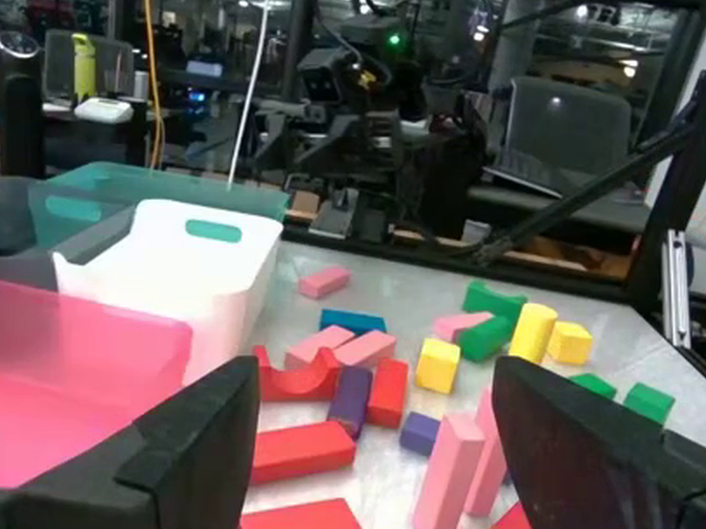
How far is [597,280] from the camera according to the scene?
30.62 inches

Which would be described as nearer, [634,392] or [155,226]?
[634,392]

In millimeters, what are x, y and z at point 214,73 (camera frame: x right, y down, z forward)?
(-702, -957, 2818)

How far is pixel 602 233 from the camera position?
0.895m

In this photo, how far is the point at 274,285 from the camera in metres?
0.603

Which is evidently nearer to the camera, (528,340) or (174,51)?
(528,340)

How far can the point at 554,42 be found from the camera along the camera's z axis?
2944mm

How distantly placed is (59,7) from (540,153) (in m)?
2.529

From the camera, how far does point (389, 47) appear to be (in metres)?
0.608

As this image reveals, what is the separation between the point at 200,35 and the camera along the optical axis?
2.879 metres

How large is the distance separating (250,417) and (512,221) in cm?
90.3

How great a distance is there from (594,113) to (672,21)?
69.04 inches

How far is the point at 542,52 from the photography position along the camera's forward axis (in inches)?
116.25

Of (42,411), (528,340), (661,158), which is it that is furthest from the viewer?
(661,158)

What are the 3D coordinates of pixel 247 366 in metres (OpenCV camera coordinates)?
(-0.019, 0.018, 0.097)

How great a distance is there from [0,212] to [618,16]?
10.217 ft

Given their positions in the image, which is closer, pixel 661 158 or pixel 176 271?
pixel 176 271

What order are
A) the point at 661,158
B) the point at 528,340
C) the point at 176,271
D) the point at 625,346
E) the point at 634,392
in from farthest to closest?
1. the point at 661,158
2. the point at 625,346
3. the point at 176,271
4. the point at 528,340
5. the point at 634,392

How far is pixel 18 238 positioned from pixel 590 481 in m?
0.597

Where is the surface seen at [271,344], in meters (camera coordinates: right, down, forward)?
(-0.071, 0.069, 0.477)

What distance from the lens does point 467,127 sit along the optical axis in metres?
0.877

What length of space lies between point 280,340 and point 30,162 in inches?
54.96

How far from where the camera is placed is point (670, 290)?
2.158ft
